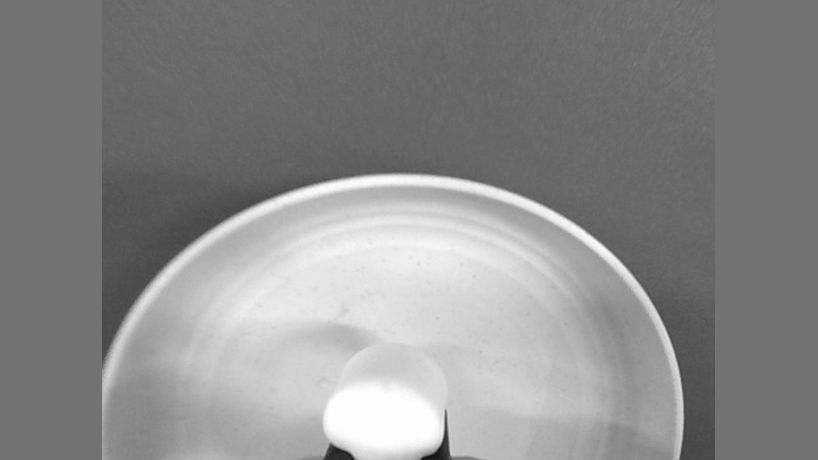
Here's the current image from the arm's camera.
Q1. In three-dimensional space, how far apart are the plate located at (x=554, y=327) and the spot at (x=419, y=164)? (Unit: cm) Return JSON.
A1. {"answer_cm": 7.5}

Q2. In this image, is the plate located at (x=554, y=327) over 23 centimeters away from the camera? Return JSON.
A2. {"answer": false}

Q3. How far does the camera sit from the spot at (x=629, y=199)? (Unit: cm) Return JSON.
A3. {"answer_cm": 17.9}

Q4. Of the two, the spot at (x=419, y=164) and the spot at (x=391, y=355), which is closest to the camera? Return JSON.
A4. {"answer": "spot at (x=391, y=355)"}

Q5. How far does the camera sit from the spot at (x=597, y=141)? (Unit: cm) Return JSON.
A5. {"answer_cm": 17.4}

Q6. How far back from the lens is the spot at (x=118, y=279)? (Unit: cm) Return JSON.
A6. {"answer_cm": 18.1}

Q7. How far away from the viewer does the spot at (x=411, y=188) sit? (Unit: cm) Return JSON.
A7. {"answer_cm": 16.0}

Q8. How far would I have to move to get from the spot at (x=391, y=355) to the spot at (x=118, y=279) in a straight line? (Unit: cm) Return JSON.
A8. {"answer_cm": 10.4}

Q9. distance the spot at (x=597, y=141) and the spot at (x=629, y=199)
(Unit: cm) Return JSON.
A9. {"answer_cm": 2.4}

